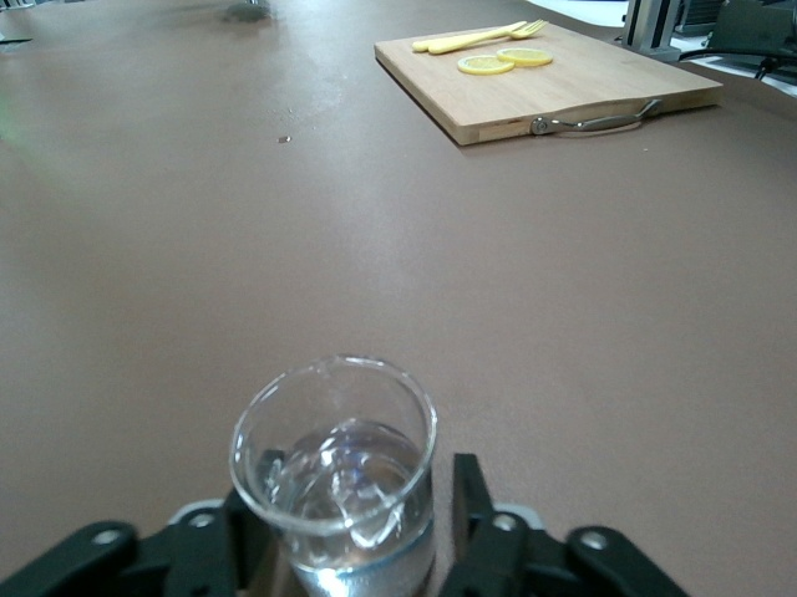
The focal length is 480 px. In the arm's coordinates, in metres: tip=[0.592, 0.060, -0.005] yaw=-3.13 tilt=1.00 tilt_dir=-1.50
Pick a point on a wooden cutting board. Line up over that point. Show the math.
Wooden cutting board: pixel (595, 80)
Spot straight below the gripper: (369, 476)
Error right in the image ≈ 0.192 m
Error up in the image ≈ 0.372 m
Image right, in the arm's axes = (cos(yaw), sin(yaw)) = (cos(-3.13), sin(-3.13)) = (-1.000, -0.012)
Image up, in the arm's axes = (-sin(yaw), cos(yaw)) = (0.012, -1.000)
Move = error right × image right + error up × image up = 0.192 × (-1.000, -0.012) + 0.372 × (0.012, -1.000) = (-0.188, -0.374) m
New position = tip + move = (0.592, 0.060) + (-0.188, -0.374) = (0.404, -0.314) m
Distance to move = √((-0.188)² + (-0.374)²) = 0.419 m
Lined up already (within 0.02 m)? 0.419 ≥ 0.02, so no
